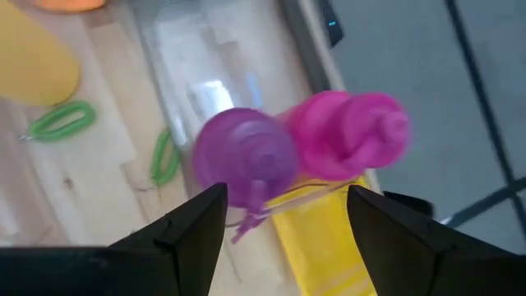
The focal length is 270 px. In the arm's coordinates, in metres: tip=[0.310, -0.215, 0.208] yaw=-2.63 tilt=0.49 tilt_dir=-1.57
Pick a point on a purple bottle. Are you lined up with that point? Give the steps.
Purple bottle: at (245, 156)
Going straight down, the gripper lands at: (263, 187)
Offset right in the image ~ -0.009 m
Offset up in the image ~ 0.017 m
Image right, in the arm's axes = (cos(yaw), sin(yaw)) = (cos(-2.63), sin(-2.63)) = (-0.872, -0.490)
Image up, in the arm's axes = (-sin(yaw), cos(yaw)) = (0.490, -0.872)
Move = offset right * image right + offset up * image up = -0.009 * (-0.872, -0.490) + 0.017 * (0.490, -0.872) = (0.016, -0.010) m
Goal = tip + move = (0.310, -0.215) + (0.016, -0.010) = (0.326, -0.225) m
Distance to move = sqrt(0.016**2 + (-0.010)**2) = 0.019 m
Lined up (within 0.02 m)? 0.019 < 0.02, so yes
